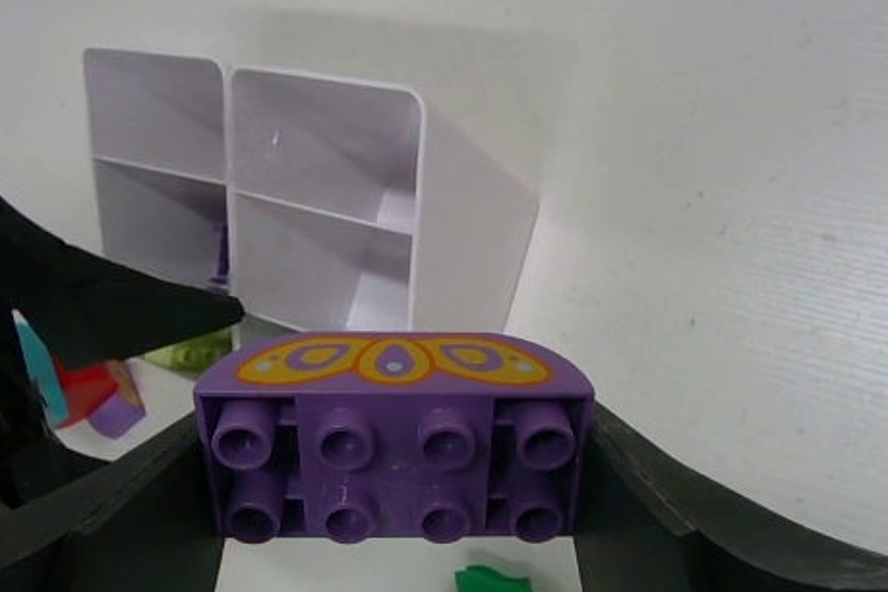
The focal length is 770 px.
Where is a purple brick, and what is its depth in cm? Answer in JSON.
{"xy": [349, 438], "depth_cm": 12.1}
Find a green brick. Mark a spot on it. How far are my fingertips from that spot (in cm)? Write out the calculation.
Where the fingertips would meet: pixel (400, 416), depth ≈ 14.9 cm
Green brick: pixel (486, 591), depth ≈ 35.9 cm
Forward = object depth - fingertip depth = 35.9 - 14.9 = 21.0 cm
Right of the fingertips ≈ 3.3 cm
Down from the fingertips ≈ 11.0 cm
Distance = sqrt(forward^2 + right^2 + down^2) = sqrt(21.0^2 + 3.3^2 + 11.0^2) = 23.9 cm
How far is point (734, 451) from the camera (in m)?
0.329
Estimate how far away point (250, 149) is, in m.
0.330
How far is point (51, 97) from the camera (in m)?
0.575
